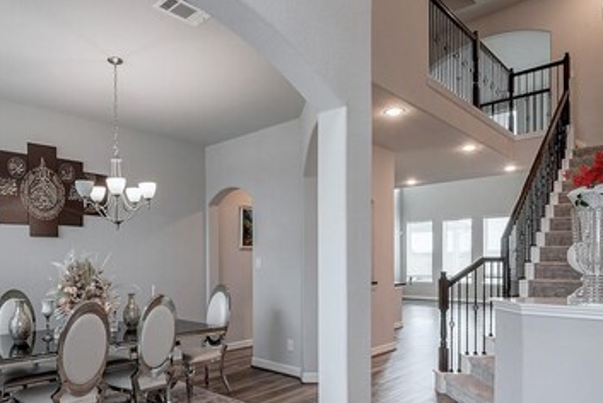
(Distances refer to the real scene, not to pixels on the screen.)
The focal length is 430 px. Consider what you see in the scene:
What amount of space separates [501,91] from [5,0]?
24.9 ft

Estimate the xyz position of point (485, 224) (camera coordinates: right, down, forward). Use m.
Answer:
(4.80, 0.74, 12.46)

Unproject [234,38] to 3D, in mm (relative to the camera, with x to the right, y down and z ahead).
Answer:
(-546, -1218, 3467)

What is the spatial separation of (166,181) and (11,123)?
197 cm

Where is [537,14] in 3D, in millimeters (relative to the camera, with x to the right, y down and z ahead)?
(3971, -3144, 8770)

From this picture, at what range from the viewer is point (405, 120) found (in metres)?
5.08

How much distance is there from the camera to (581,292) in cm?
317

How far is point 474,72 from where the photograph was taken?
22.7ft

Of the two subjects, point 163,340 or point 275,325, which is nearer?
point 163,340

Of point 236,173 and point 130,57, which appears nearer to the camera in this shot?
point 130,57

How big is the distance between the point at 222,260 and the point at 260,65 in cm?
341

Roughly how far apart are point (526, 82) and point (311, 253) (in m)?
5.77

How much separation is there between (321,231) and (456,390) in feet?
7.72

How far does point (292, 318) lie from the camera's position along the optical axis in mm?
4953

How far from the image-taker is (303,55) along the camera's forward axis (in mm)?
2452

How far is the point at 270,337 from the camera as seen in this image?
16.9 ft

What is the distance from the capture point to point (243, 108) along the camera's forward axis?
486 centimetres

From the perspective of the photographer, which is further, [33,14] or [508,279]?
[508,279]

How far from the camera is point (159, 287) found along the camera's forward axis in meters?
5.43

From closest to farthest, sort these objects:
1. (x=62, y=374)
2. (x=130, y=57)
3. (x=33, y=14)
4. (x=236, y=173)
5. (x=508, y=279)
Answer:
1. (x=62, y=374)
2. (x=33, y=14)
3. (x=130, y=57)
4. (x=508, y=279)
5. (x=236, y=173)

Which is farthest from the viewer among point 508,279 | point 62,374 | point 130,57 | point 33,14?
point 508,279

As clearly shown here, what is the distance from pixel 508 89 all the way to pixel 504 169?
1.52 meters

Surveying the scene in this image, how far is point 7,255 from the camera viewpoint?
13.3ft
